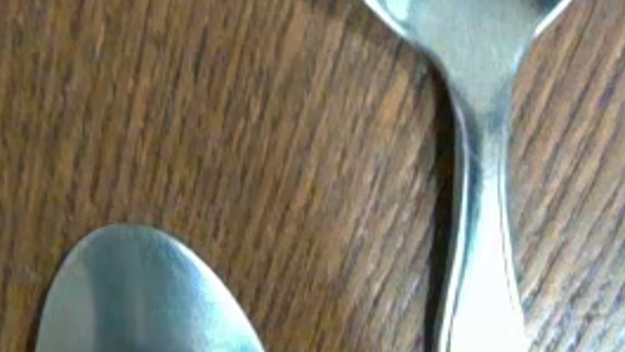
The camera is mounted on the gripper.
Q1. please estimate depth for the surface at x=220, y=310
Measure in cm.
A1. I'd say 8.0 cm.

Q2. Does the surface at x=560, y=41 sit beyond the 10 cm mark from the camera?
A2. No.

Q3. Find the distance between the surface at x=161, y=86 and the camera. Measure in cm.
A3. 7.2 cm or so.

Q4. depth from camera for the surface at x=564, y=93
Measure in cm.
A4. Maybe 7.7 cm.

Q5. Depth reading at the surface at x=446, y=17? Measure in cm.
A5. Depth: 7.2 cm.

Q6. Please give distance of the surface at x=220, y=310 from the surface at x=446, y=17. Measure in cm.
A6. I get 3.7 cm.

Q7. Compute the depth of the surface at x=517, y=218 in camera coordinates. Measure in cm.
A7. I'd say 8.1 cm.

